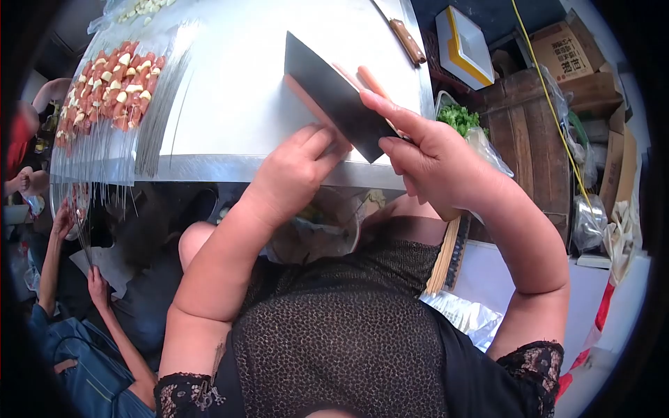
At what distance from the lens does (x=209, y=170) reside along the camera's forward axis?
25.8 centimetres

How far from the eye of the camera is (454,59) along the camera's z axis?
1.927 feet

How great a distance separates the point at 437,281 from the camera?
709mm

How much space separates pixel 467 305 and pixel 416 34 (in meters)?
0.957

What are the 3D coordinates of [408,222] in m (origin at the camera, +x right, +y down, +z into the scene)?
(0.171, 0.046, 0.454)

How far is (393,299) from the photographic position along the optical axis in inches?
9.32

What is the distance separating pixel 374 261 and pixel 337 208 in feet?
0.811

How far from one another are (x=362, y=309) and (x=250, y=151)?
9.70 inches

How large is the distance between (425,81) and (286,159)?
0.334 meters

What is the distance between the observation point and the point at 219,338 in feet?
0.641

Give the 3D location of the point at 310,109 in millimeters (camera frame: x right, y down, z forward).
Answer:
(-30, -131, 281)

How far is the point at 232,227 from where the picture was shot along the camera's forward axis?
0.229 metres

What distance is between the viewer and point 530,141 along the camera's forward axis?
0.573 m

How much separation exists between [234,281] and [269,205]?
10.9 centimetres

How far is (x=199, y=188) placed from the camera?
0.710 m

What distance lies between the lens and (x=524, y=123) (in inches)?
23.24

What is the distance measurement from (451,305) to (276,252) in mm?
750

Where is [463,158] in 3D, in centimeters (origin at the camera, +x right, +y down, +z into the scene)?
(10.9, -3.6, 15.0)
